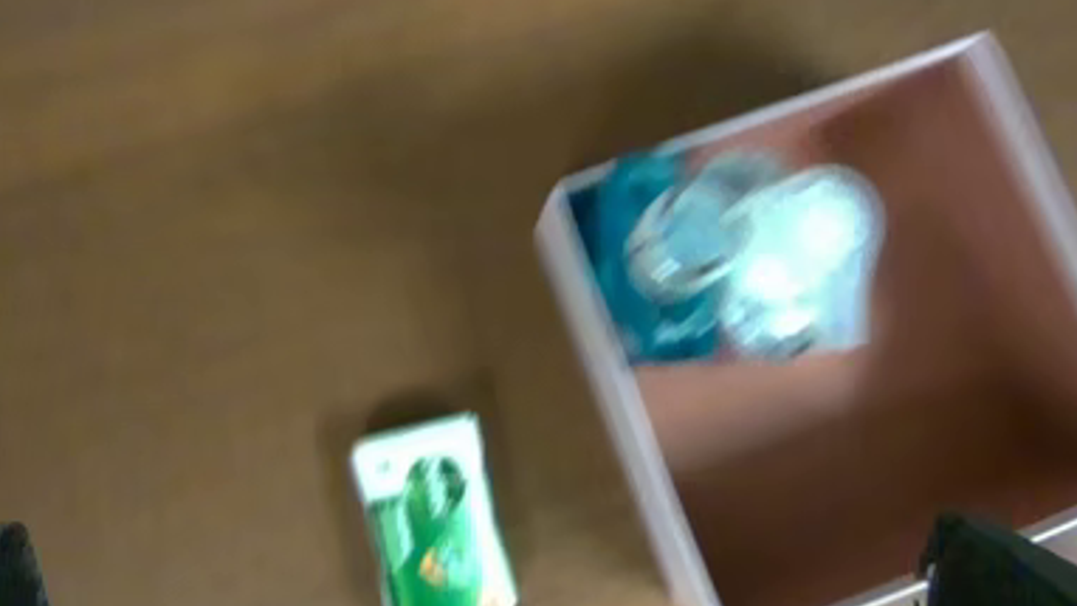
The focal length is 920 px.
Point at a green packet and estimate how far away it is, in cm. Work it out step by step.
Position in the image: (421, 469)
Opposite edges: (372, 541), (490, 514)
Apparent span = √((490 - 372)² + (541 - 514)²) = 121 px
Physical span ≈ 5.3 cm
Depth = focal length × physical span / apparent span = 920 × 5.3 / 121 = 40.3 cm
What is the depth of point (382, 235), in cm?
45.4
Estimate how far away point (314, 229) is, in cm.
45.4
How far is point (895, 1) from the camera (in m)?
0.478
